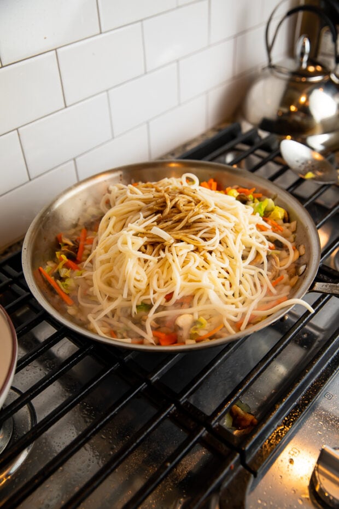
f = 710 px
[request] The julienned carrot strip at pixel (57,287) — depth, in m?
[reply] Estimated at 0.695 metres.
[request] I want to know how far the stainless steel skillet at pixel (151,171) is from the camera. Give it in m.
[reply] It's about 0.822 metres away.
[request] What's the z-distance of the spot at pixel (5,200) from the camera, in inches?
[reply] The camera is 30.5 inches from the spot at pixel (5,200).
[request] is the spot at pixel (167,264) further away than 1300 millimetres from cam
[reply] Nope
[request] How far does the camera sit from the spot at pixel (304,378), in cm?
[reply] Depth: 62.2 centimetres.
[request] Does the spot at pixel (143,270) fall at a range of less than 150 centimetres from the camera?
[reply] Yep
